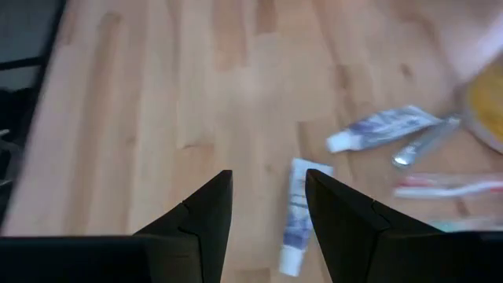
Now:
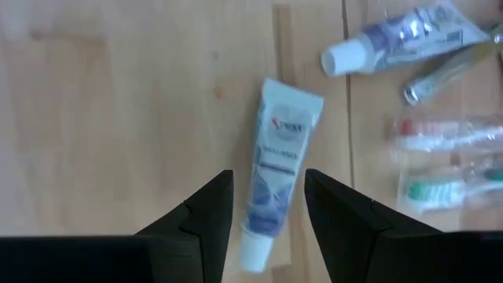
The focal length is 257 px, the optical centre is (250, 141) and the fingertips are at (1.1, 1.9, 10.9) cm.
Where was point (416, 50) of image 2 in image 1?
[388, 133]
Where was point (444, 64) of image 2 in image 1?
[415, 139]
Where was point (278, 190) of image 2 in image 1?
[302, 218]
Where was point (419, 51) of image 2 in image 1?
[390, 133]
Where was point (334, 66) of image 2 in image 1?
[332, 147]
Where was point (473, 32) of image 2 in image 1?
[428, 119]
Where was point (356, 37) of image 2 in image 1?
[343, 130]
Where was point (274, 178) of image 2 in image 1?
[299, 211]
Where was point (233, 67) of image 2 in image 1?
[275, 154]
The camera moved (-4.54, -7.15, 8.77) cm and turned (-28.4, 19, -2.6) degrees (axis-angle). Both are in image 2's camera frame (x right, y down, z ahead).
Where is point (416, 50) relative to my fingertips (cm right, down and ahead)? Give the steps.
Same point in image 1: (388, 133)
Lens distortion: small
Without the rotation = (388, 133) rotated by (28.4, -19, 2.6) degrees = (305, 5)
Parallax in x = 305 − 416 = -111 px
Pixels from centre = 305 − 250 = 55 px
Depth = (focal length × move right − pixels from centre × move ahead) ÷ parallax = (257 × (-4.54) − 55 × 8.77) ÷ (-111) = (-1166.78 − 482.35) ÷ (-111) = -1649.13 ÷ (-111) = 14.9 cm
Right of the camera ≈ 9.8 cm
Down from the camera ≈ -5.3 cm
From the fingertips = (right, down, depth) − fingertips = (9.8, -5.3, 14.9) − (1.1, 1.9, 10.9) = (8.7, -7.2, 4.0) cm
Is that point where the fingertips would close? no
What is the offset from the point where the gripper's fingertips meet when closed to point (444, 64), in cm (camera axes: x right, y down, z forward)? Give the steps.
Same point in image 1: (415, 139)
Lens distortion: small
Without the rotation = (415, 139) rotated by (28.4, -19, 2.6) degrees = (326, 15)
Parallax in x = 326 − 444 = -118 px
Pixels from centre = 326 − 250 = 76 px
Depth = (focal length × move right − pixels from centre × move ahead) ÷ parallax = (257 × (-4.54) − 76 × 8.77) ÷ (-118) = (-1166.78 − 666.52) ÷ (-118) = -1833.3 ÷ (-118) = 15.5 cm
Right of the camera ≈ 11.9 cm
Down from the camera ≈ -4.8 cm
From the fingertips = (right, down, depth) − fingertips = (11.9, -4.8, 15.5) − (1.1, 1.9, 10.9) = (10.8, -6.7, 4.6) cm
Is that point where the fingertips would close? no
